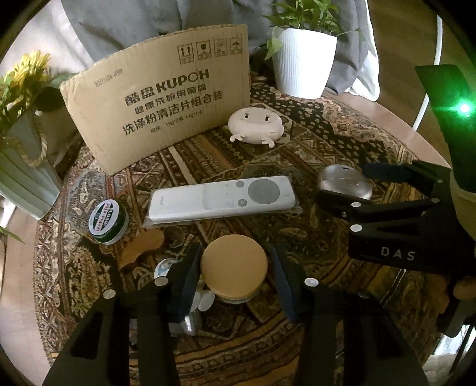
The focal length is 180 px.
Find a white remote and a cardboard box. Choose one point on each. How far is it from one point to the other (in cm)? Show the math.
White remote: at (237, 197), depth ≈ 16.4 cm
Cardboard box: at (157, 93), depth ≈ 16.6 cm
Difference across the image ≈ 14.8 cm
Depth difference = 16.6 - 16.4 = 0.2 cm
Total distance = √(difference across the image² + depth difference²) = √(14.8² + 0.2²) = 14.8 cm
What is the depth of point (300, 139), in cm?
23.0
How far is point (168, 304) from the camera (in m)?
0.064
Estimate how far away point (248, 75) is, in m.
0.207
